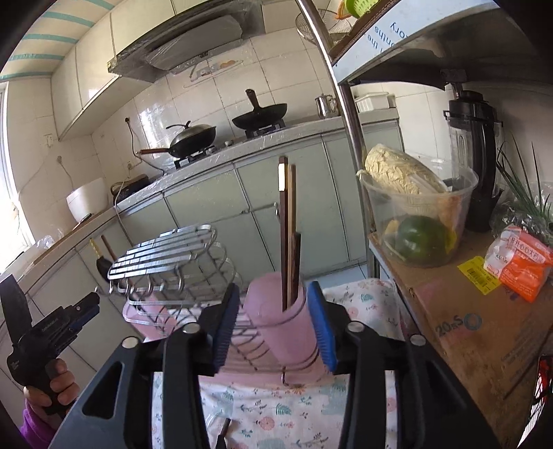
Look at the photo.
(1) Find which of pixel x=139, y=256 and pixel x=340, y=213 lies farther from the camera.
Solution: pixel x=340, y=213
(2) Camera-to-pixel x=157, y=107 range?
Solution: 1194 millimeters
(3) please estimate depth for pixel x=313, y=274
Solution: 1136 millimeters
